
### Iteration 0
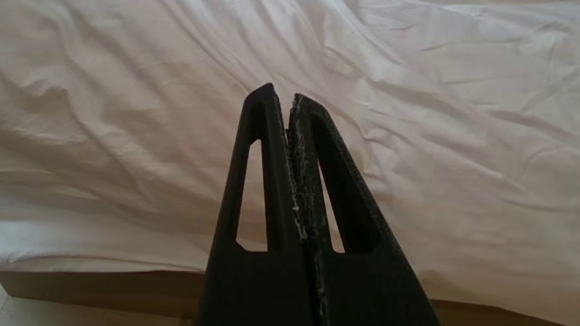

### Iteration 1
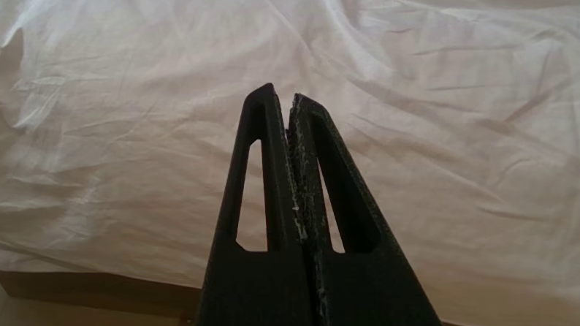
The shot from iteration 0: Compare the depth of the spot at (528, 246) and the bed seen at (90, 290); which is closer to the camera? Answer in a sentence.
When the spot at (528, 246) and the bed seen at (90, 290) are compared by distance to the camera, the closer is the spot at (528, 246).

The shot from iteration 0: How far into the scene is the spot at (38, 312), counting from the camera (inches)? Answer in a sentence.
The camera is separated from the spot at (38, 312) by 31.7 inches.

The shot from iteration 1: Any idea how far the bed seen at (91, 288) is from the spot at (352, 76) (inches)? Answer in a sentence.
Measured in 3D, the distance from the bed seen at (91, 288) to the spot at (352, 76) is 22.8 inches.

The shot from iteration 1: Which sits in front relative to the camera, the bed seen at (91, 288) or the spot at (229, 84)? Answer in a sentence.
Between the spot at (229, 84) and the bed seen at (91, 288), the nearer to the camera turns out to be the spot at (229, 84).

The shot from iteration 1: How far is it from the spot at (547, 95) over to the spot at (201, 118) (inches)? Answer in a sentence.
From the spot at (547, 95) to the spot at (201, 118) it is 11.4 inches.

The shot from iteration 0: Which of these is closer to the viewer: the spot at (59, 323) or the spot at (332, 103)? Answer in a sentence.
Out of the spot at (59, 323) and the spot at (332, 103), closest to the camera is the spot at (332, 103).

